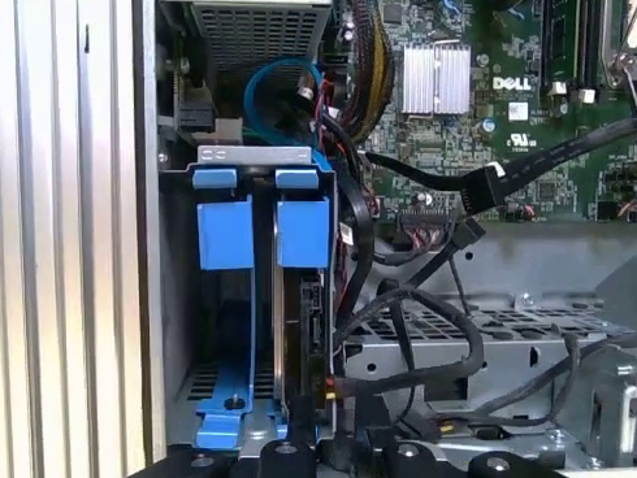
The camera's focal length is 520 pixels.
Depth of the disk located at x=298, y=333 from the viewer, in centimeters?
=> Roughly 21.1 centimeters.
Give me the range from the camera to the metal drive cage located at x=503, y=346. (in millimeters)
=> Roughly 277 millimeters.
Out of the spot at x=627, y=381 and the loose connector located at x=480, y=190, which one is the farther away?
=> The spot at x=627, y=381.
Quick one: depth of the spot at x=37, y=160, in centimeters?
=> Roughly 33.8 centimeters.
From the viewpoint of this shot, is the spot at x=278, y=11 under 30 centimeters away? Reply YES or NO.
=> YES.
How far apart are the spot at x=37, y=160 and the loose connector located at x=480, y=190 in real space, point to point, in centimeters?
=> Roughly 29.6 centimeters.
